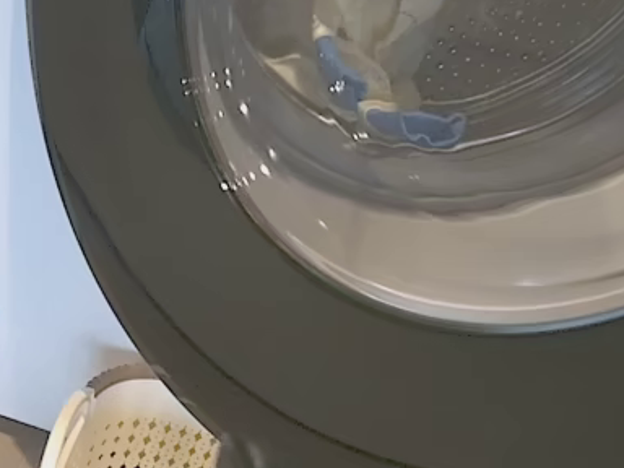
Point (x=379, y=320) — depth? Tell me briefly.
Point (x=379, y=320) sits 39.5 cm from the camera.
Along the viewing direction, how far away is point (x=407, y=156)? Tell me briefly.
Point (x=407, y=156) sits 53.9 cm from the camera.
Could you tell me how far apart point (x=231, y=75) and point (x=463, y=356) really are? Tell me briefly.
Point (x=463, y=356) lies at a distance from point (x=231, y=75) of about 23.2 cm.
